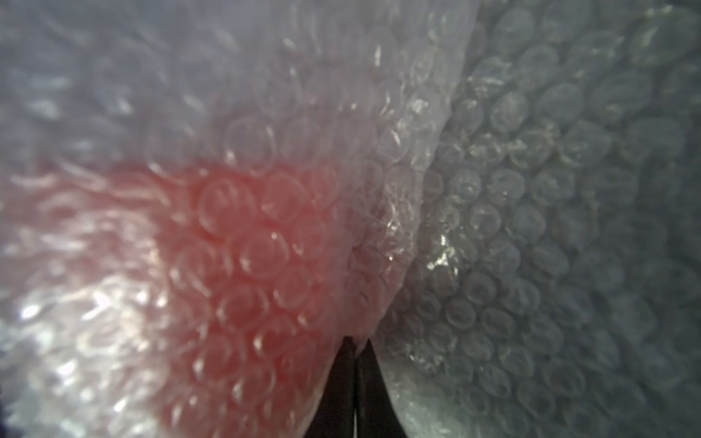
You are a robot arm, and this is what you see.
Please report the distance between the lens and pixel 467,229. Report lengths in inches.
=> 3.1
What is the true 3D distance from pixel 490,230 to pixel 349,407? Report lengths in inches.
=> 2.4
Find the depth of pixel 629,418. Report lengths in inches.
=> 2.5
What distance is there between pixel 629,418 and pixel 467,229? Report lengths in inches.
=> 2.3
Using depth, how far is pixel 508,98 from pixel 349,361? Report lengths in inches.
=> 3.4
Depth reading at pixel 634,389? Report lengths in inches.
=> 2.4
